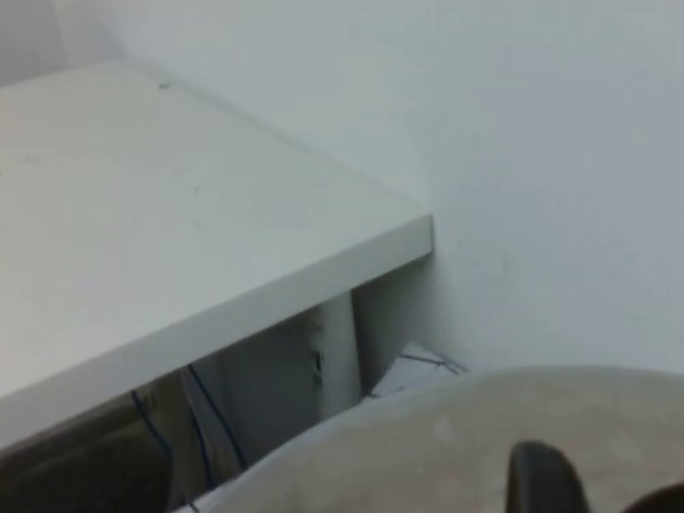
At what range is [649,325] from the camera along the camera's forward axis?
44.7cm

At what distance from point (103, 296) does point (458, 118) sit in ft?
0.831

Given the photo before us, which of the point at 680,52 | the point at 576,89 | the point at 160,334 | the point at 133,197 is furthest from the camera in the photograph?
the point at 133,197

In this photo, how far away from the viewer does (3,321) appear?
1.723 ft

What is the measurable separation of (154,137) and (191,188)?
0.127 meters

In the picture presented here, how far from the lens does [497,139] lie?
49.1 cm

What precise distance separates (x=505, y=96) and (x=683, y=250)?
0.131 metres

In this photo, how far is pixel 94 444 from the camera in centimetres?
152.2

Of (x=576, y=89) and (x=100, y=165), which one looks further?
(x=100, y=165)

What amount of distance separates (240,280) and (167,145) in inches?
10.03

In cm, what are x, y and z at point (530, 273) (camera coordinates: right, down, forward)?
(11.7, 1.1, 51.2)

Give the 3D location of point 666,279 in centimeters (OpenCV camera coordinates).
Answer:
(16.7, 1.2, 42.5)

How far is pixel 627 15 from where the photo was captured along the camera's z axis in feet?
1.254

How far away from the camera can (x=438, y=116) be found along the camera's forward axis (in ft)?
1.733

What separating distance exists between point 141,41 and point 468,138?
516mm

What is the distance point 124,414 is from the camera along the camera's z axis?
1.583 m

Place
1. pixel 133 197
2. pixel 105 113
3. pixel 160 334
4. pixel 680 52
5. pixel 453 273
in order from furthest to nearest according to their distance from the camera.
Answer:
pixel 105 113
pixel 133 197
pixel 453 273
pixel 160 334
pixel 680 52

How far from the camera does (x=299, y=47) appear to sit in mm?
638

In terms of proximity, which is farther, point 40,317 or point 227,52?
point 227,52

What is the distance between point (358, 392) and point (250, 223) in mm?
162

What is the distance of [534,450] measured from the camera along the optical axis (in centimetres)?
11.2

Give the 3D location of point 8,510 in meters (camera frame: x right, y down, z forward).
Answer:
(-0.560, 0.430, 1.406)

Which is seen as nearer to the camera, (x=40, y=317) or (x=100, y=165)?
(x=40, y=317)
